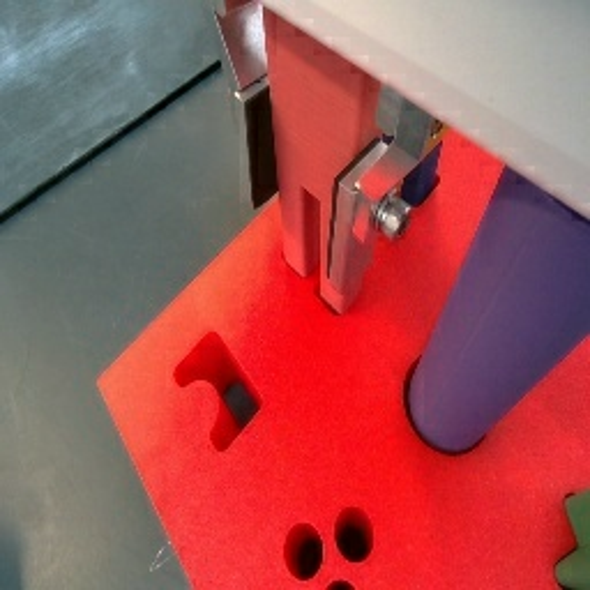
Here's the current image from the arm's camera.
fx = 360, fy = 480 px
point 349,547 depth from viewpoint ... 16 centimeters.
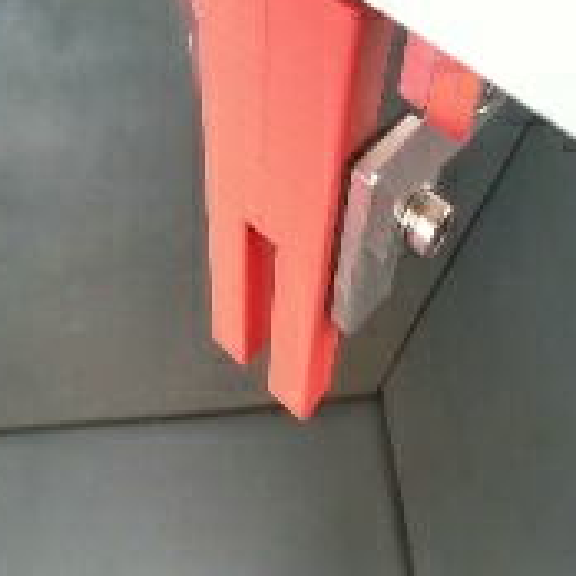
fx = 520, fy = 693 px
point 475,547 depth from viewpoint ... 28 centimeters.
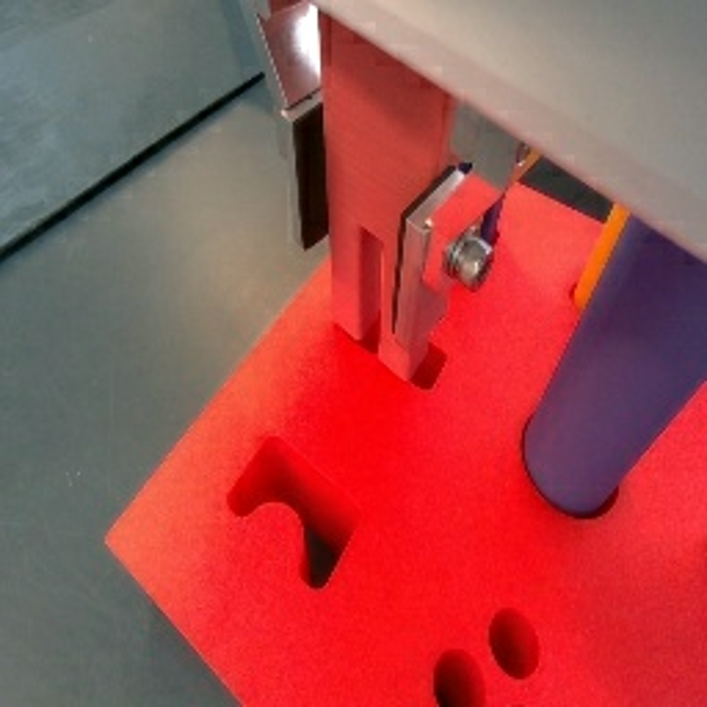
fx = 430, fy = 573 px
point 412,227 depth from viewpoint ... 12 centimeters.
